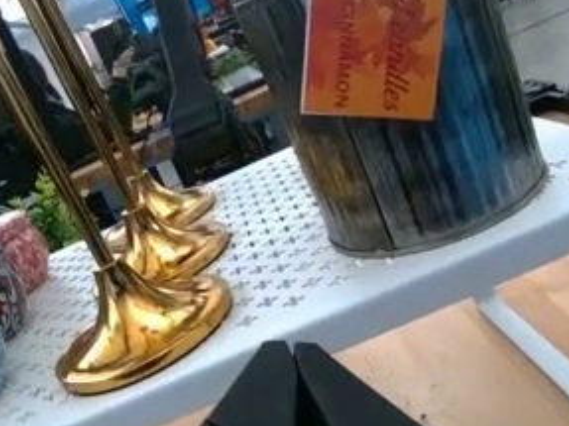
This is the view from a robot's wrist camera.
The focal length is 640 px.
Tell me which of point column 312, row 349 and the orange tag at column 381, row 8 sits nearer to the lens. Answer in a sentence.
Answer: In the comparison between point column 312, row 349 and the orange tag at column 381, row 8, the closer to the camera is point column 312, row 349.
What's the depth of point column 195, row 159 in this frame? Answer in a sentence.
Answer: In this image, the depth of point column 195, row 159 is roughly 0.725 meters.
Using depth, how far is the orange tag at column 381, row 8 from point column 195, row 159? Answer in a sentence.
Answer: The straight-line distance between the orange tag at column 381, row 8 and point column 195, row 159 is 0.572 meters.
How far into the scene is point column 413, row 30, counting from the camera? Answer in a sentence.
Answer: From the look of it, point column 413, row 30 is 0.169 meters from the camera.
Is it more than 0.5 meters from the camera to point column 451, row 199?
Answer: no
What's the range from the camera to point column 207, row 268? Answer in a sentence.
Answer: The camera sees point column 207, row 268 at a depth of 0.265 meters.
Tell me the distance from the camera to point column 332, row 335. Answer in a sentence.
Answer: From where the picture was taken, point column 332, row 335 is about 0.188 meters away.
How far apart are point column 207, row 268 and point column 332, row 109 in real space, point to point? Answer in a sentence.
Answer: The 3D distance between point column 207, row 268 and point column 332, row 109 comes to 0.117 meters.
